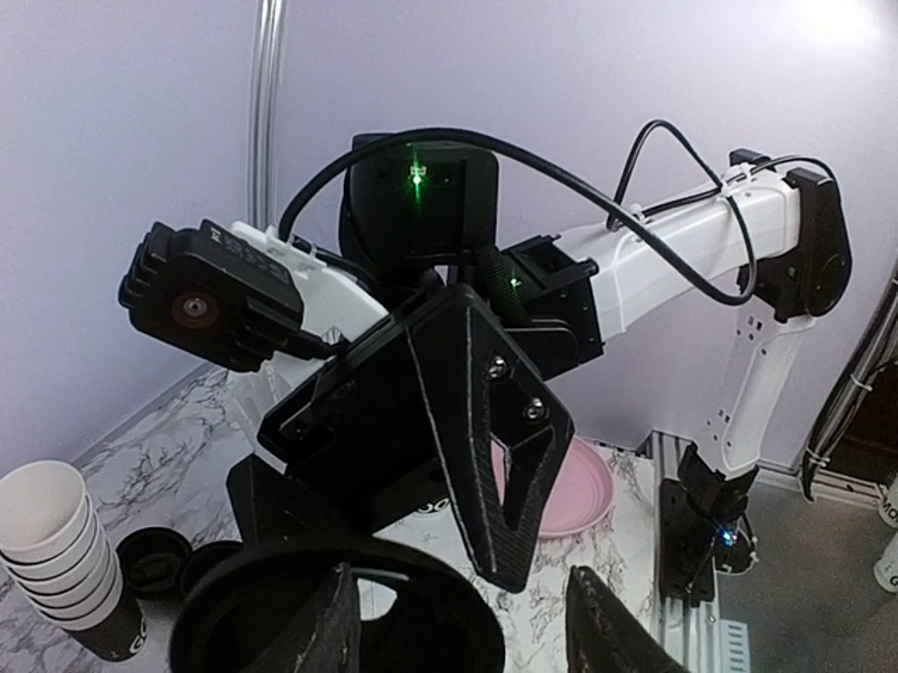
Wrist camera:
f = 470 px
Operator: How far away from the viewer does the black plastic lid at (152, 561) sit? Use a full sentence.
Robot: Measured from the camera, the black plastic lid at (152, 561) is 38.9 centimeters away.
